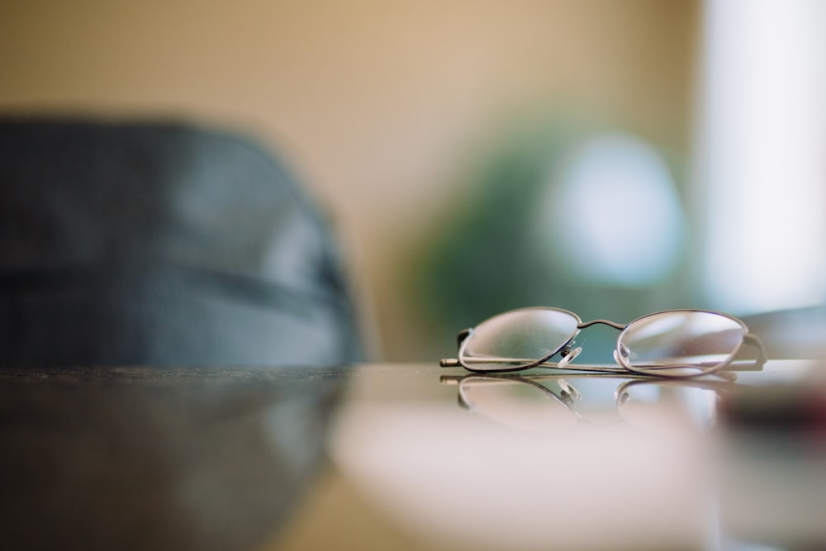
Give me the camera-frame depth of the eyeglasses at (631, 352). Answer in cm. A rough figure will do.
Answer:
around 40cm
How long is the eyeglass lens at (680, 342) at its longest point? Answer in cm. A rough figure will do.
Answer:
around 5cm
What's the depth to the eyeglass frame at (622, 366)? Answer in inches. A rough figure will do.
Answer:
around 16in
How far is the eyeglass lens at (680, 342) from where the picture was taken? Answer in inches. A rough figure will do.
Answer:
around 16in
